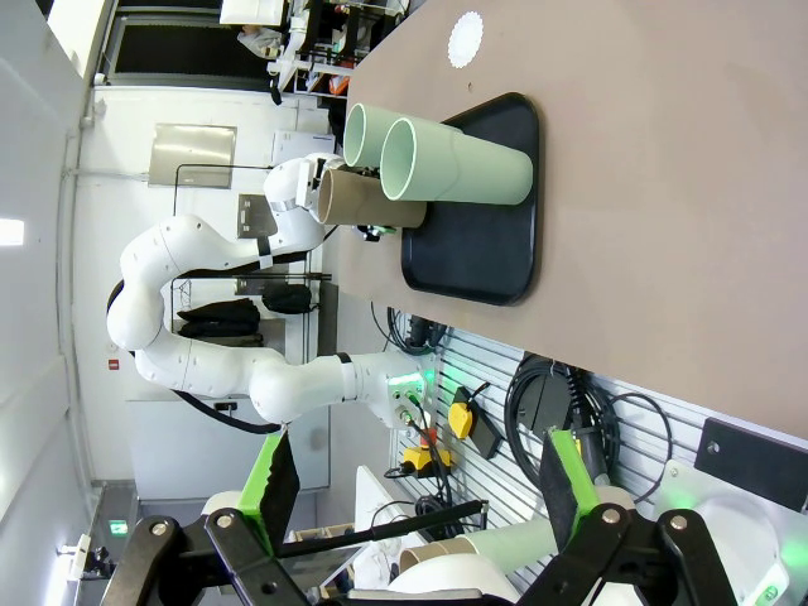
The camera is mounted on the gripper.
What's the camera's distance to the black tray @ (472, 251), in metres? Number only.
0.612
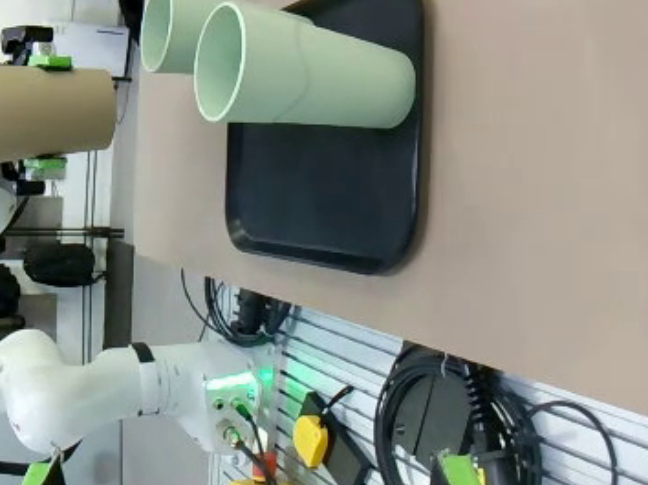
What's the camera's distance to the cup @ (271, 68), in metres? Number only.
0.428
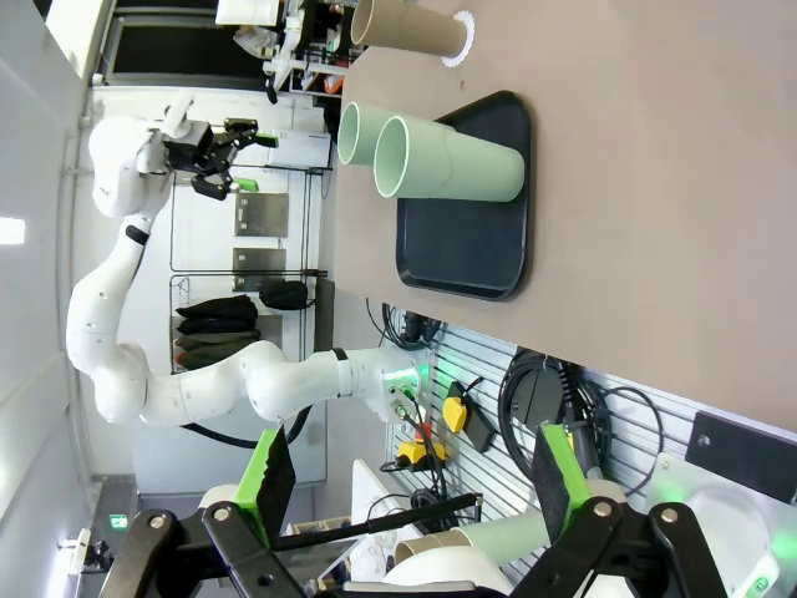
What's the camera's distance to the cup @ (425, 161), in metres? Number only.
0.426
